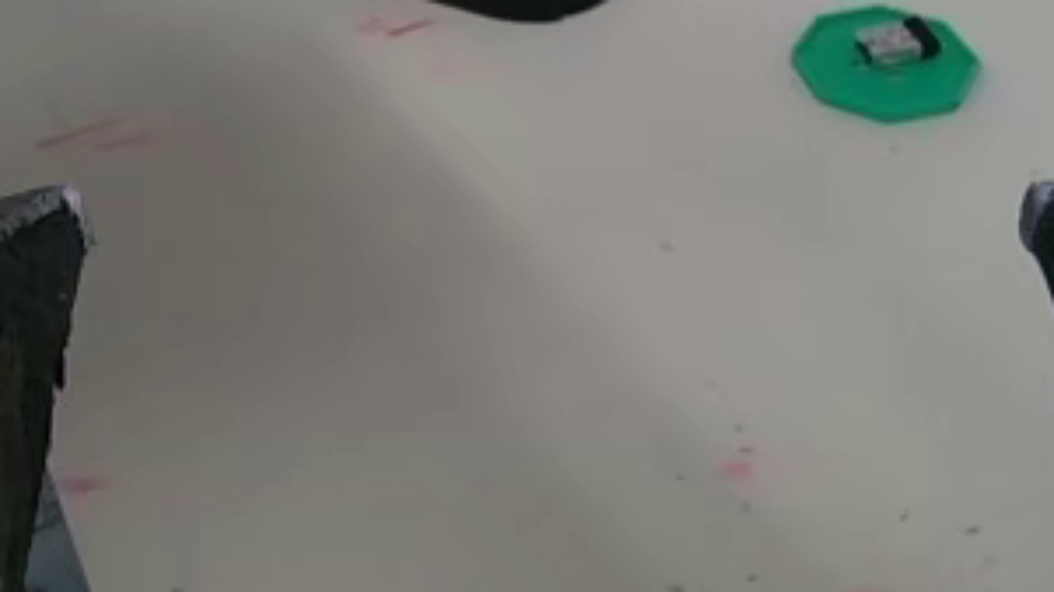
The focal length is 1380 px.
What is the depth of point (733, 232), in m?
0.329
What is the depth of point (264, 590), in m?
0.264
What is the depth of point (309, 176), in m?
0.357
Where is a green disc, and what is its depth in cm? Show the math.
Position in the image: (863, 57)
Edge pixels: (799, 40), (968, 86)
Size in pixels = √((968 − 799)² + (86 − 40)²) = 175 px
True size ≈ 4.6 cm
Depth = focal length × true size ÷ size in pixels = 1380 × 4.6 ÷ 175 = 36.3 cm
